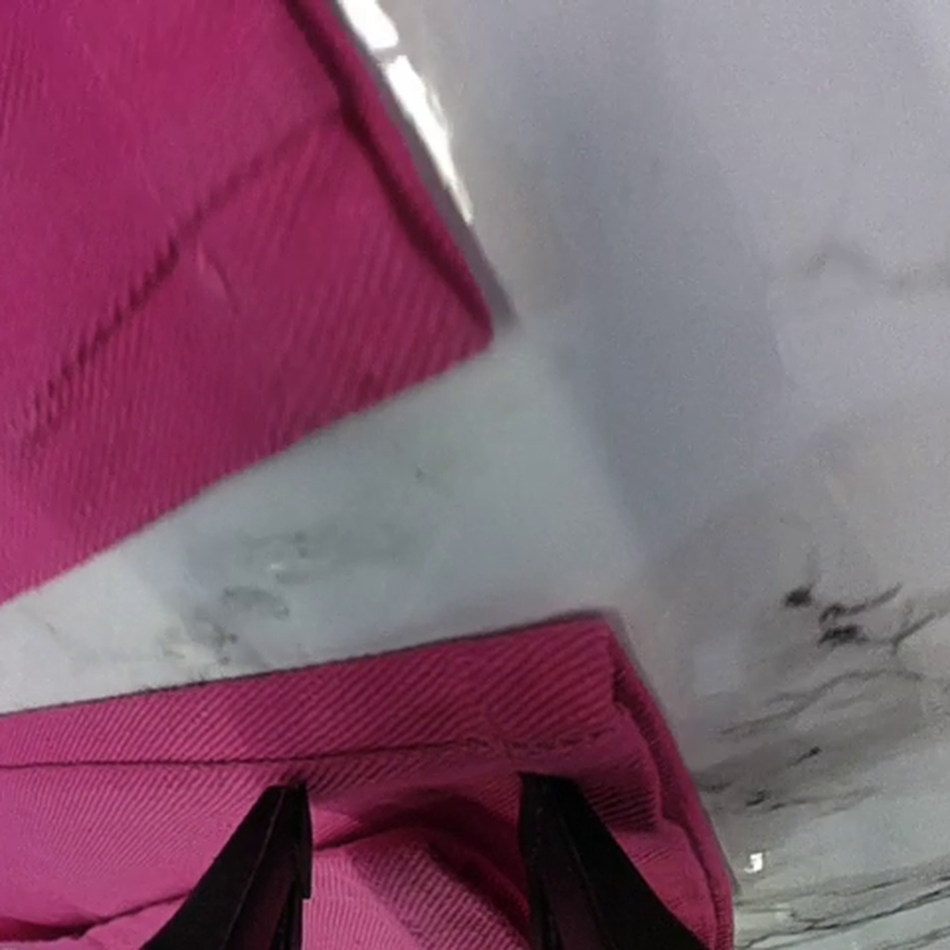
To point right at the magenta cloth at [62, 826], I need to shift 0.09 m left and 0.07 m down.
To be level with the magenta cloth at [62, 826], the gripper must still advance 0.03 m.
